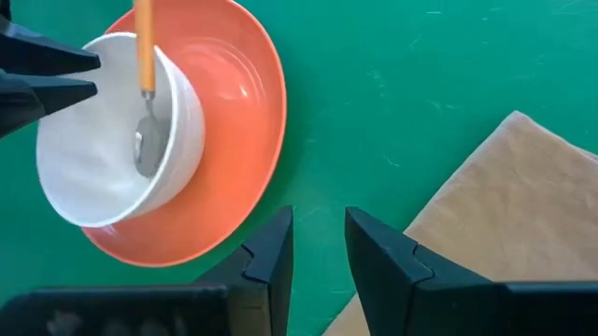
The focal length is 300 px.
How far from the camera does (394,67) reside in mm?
235

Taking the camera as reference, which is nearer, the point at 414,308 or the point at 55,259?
the point at 414,308

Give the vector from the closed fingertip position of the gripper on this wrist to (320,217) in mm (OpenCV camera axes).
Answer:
(7, 20, 129)

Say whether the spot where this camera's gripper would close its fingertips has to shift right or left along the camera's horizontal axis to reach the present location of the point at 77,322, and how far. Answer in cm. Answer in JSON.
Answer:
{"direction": "left", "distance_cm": 3.6}

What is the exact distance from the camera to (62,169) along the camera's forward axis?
0.247 metres

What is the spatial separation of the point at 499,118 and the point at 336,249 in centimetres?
14.7

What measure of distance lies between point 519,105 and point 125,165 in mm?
326

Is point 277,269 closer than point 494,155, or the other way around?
point 277,269

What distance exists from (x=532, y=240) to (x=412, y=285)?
6.80 inches

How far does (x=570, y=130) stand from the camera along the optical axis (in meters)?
0.192

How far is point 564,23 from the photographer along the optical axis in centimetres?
20.1

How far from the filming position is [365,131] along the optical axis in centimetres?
23.6

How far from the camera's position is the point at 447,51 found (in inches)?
8.80

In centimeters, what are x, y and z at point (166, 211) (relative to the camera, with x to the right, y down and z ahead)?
(-11.7, 3.9, 27.2)

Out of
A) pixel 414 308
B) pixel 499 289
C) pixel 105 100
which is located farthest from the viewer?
pixel 105 100

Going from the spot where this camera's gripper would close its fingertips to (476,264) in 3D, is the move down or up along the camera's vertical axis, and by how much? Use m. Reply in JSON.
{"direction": "down", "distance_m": 0.043}

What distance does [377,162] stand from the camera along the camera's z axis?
229 millimetres

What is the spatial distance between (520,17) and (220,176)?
0.834 ft

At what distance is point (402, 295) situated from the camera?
6.5cm

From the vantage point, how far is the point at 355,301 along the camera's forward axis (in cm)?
21.9

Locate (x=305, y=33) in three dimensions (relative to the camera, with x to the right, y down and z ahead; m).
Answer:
(0.006, -0.117, 0.264)

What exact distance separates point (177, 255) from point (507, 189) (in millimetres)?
241

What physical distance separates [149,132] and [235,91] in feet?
0.284

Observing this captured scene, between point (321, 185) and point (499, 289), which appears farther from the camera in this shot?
point (321, 185)

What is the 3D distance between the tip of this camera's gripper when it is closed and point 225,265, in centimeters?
5.2

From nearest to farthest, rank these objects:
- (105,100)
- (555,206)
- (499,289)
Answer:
(499,289)
(555,206)
(105,100)

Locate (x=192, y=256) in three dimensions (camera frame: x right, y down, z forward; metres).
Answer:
(-0.080, 0.067, 0.230)
